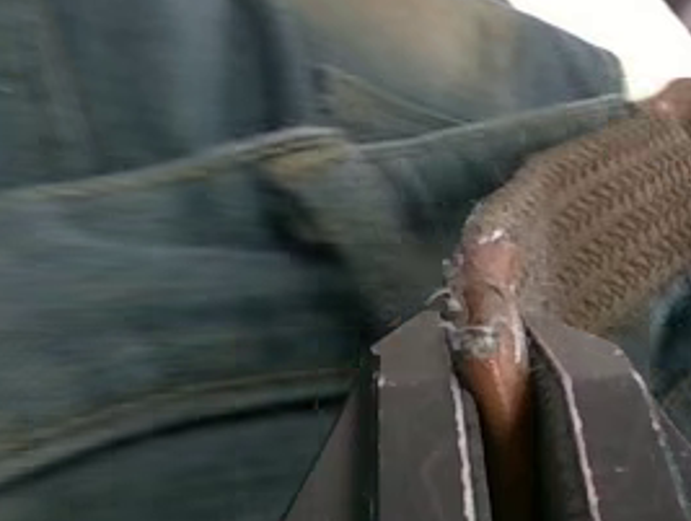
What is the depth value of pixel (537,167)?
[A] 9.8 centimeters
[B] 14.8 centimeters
B

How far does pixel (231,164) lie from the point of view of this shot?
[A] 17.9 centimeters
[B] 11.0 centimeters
A

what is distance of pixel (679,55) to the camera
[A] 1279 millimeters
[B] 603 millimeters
B

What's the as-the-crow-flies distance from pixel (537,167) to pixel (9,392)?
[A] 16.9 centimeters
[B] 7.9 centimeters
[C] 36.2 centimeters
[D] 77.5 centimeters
B

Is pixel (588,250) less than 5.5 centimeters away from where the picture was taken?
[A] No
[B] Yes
A

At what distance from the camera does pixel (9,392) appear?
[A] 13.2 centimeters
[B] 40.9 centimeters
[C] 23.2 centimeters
A

